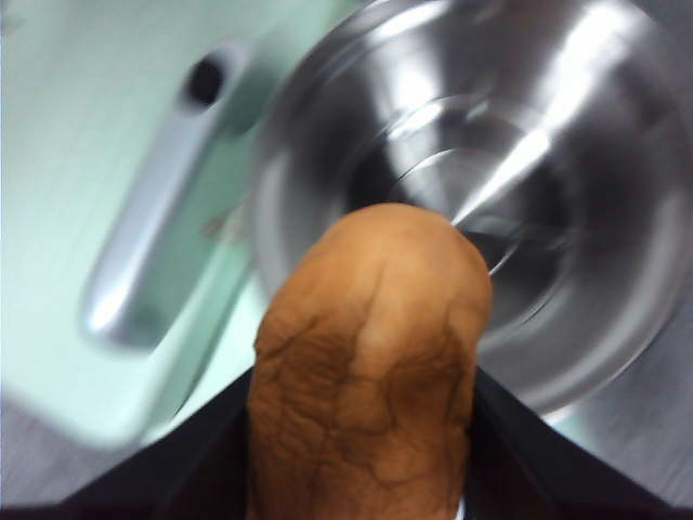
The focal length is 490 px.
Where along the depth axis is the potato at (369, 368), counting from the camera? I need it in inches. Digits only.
3.3
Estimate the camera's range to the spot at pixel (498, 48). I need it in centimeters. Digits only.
19.1
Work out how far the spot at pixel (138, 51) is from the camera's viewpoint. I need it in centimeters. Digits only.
24.3
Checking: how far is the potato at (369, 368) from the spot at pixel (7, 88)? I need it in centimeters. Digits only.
27.9
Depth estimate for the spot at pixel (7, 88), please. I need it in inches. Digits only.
10.2
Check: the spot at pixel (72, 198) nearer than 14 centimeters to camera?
No
